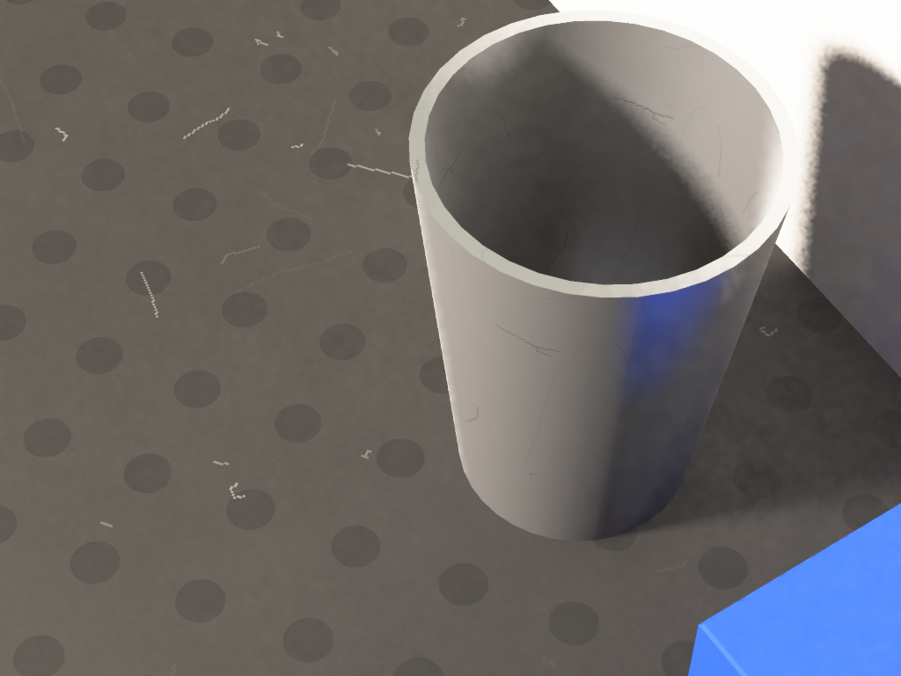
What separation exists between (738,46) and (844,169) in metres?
0.040

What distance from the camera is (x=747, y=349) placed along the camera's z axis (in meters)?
0.511

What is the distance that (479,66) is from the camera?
0.433 metres

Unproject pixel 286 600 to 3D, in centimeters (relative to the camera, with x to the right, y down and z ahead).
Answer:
(-3.5, 5.6, 46.7)

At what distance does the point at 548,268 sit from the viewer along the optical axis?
1.589 ft

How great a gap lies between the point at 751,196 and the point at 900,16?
0.164ft

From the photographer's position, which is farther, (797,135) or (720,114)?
(797,135)

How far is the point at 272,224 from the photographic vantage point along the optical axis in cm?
53.2

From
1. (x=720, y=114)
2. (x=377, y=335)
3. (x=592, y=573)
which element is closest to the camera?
(x=720, y=114)

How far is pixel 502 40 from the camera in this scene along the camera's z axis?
1.423 feet

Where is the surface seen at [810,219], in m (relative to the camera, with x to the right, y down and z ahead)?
(0.084, -0.028, 0.511)

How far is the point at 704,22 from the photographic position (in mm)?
516

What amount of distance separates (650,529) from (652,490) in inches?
0.62

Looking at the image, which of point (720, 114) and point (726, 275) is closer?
point (726, 275)

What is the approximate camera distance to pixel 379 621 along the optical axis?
0.465 metres

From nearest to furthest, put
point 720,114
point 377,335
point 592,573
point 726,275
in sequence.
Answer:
point 726,275 < point 720,114 < point 592,573 < point 377,335

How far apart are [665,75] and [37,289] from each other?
0.543 ft

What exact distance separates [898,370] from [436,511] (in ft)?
0.371

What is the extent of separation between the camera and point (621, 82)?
448 mm

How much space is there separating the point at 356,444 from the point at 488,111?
0.090m

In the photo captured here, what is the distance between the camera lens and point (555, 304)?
0.398 m

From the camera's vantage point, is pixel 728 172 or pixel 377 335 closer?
pixel 728 172

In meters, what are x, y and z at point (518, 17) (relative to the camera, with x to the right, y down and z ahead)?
(0.018, -0.084, 0.577)
